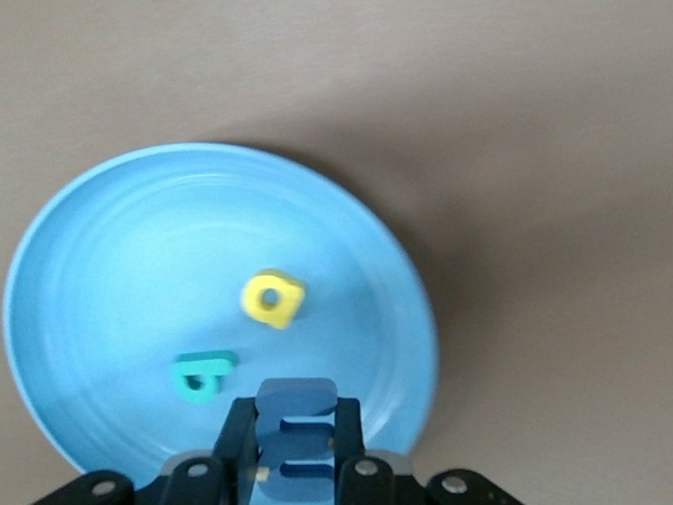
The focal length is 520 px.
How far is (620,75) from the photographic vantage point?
0.213 meters

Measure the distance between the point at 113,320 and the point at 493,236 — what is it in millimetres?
186

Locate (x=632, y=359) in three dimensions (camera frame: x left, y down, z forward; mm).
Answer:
(-144, 52, 254)

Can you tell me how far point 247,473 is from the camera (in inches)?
5.57

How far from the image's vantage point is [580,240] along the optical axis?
23.7 centimetres

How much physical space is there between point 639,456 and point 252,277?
21.9 cm

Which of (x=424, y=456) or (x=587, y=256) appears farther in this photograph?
(x=424, y=456)

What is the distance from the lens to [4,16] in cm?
21.6

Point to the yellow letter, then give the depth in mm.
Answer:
[272,299], 243 mm

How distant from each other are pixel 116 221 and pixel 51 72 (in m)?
0.072

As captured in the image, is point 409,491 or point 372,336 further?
point 372,336

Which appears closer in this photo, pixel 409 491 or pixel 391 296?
pixel 409 491

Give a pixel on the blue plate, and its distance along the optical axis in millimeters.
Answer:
[96,267], 240 millimeters

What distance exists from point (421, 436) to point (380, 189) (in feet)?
0.437

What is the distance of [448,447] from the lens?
10.83 inches

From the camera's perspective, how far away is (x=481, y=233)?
23.7 centimetres

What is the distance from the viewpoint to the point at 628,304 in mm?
245

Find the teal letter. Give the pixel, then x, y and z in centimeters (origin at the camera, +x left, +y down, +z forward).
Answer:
[203, 376], at (6.6, 6.1, 25.5)

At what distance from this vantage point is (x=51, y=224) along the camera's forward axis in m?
0.222

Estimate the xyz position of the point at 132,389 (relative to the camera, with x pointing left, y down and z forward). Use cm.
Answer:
(10.4, 7.0, 26.2)
